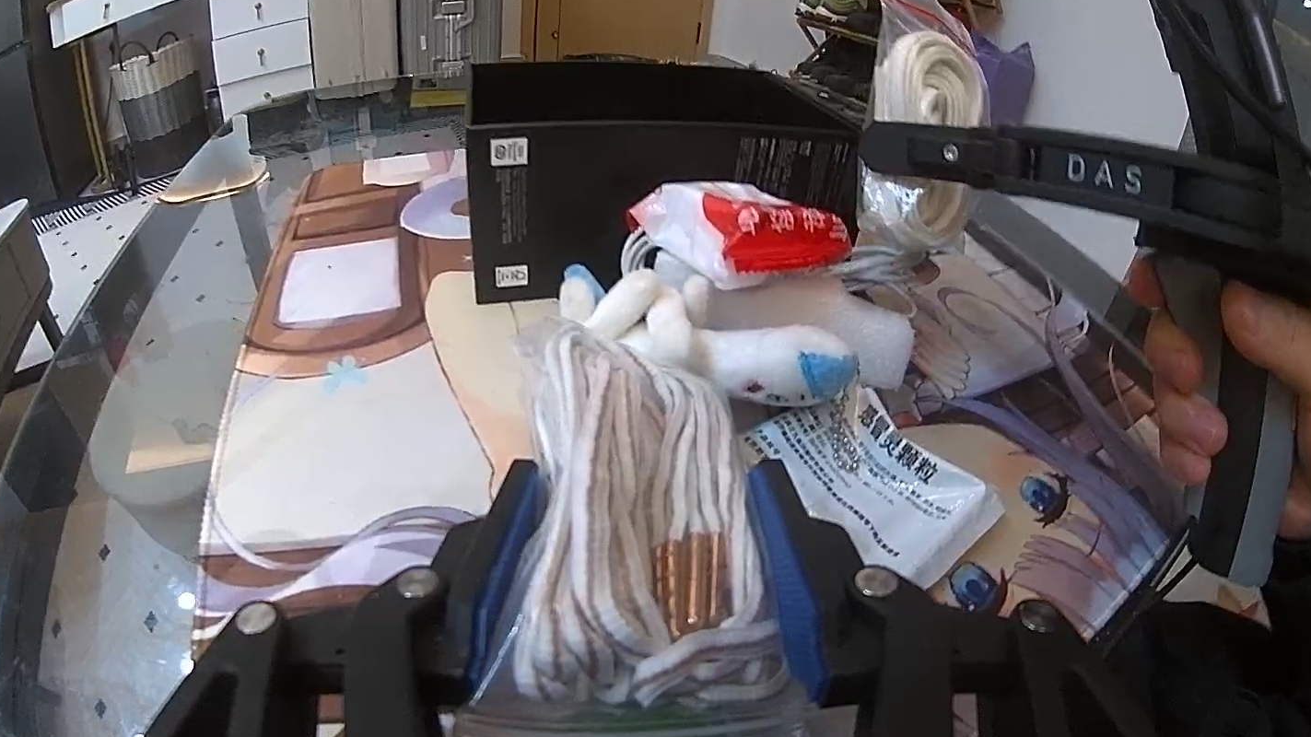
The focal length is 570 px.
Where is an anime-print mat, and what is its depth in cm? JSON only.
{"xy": [359, 380], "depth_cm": 18.1}
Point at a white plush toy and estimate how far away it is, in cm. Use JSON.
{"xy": [728, 343], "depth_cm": 14.9}
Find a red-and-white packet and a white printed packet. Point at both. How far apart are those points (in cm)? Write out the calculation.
Red-and-white packet: at (751, 237), depth ≈ 15.5 cm
White printed packet: at (884, 490), depth ≈ 15.2 cm
Offset across the image ≈ 8.4 cm
Depth offset = 15.5 − 15.2 = 0.3 cm
Distance = √(offset across the image² + depth offset²) = √(8.4² + 0.3²) = 8.4 cm
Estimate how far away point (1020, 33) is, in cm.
123.5
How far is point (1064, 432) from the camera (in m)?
0.19
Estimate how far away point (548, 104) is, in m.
0.29
